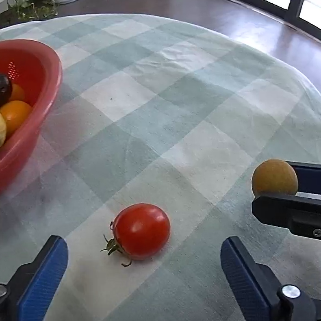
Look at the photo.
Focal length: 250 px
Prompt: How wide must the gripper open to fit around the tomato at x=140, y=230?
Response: 0.037 m

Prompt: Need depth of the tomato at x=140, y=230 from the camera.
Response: 0.142 m

